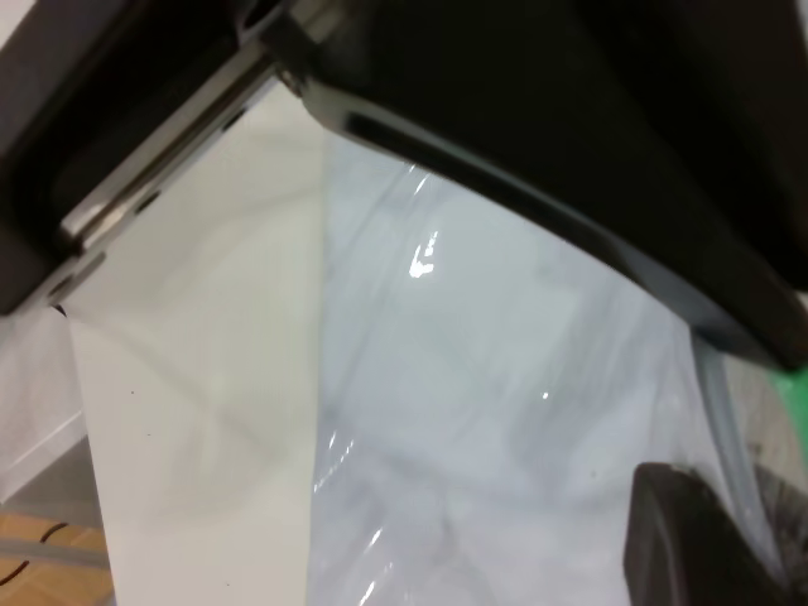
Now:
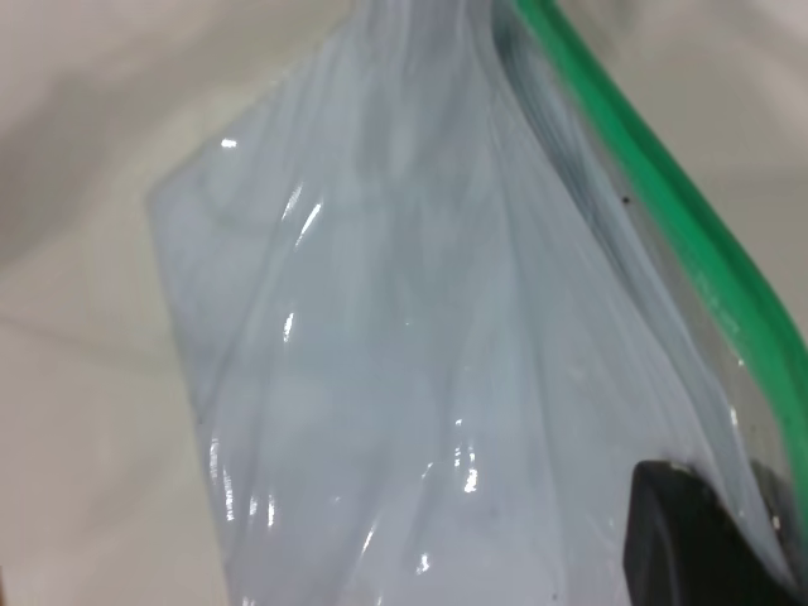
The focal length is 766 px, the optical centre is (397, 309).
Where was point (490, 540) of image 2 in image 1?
hidden
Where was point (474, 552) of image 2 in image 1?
hidden
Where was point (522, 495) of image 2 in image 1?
hidden
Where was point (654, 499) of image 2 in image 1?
on the gripper
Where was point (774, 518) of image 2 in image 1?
on the gripper
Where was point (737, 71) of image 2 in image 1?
out of view
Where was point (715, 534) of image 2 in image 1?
on the gripper
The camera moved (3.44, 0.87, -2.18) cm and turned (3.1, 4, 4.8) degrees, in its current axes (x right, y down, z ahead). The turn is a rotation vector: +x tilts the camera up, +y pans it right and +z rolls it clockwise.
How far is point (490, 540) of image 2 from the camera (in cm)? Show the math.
Match in image 1: hidden, so can't triangulate
Estimated depth ≈ 23.8 cm
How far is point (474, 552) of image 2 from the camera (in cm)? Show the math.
Match in image 1: hidden, so can't triangulate
Estimated depth ≈ 24.0 cm
